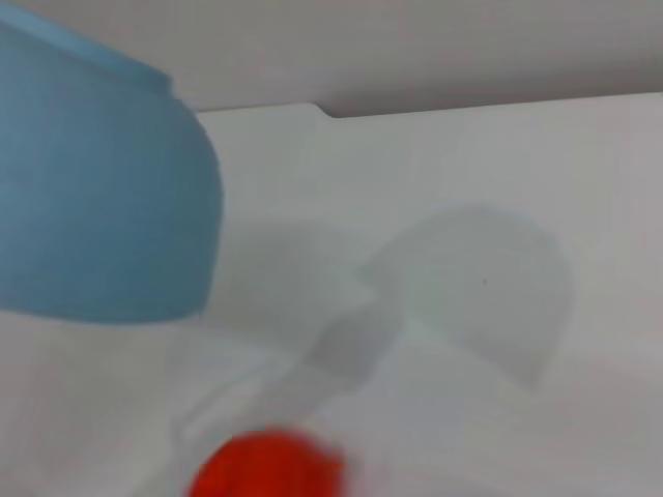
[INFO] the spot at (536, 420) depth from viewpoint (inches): 11.9
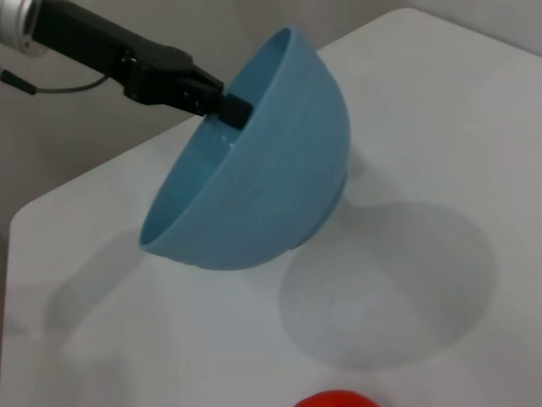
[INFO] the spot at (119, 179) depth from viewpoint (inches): 23.3
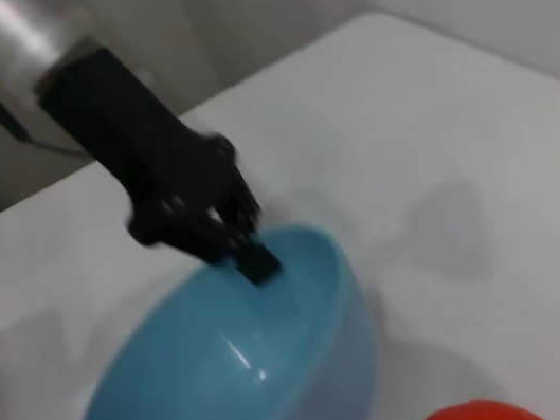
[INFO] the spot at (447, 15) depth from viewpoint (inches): 24.3
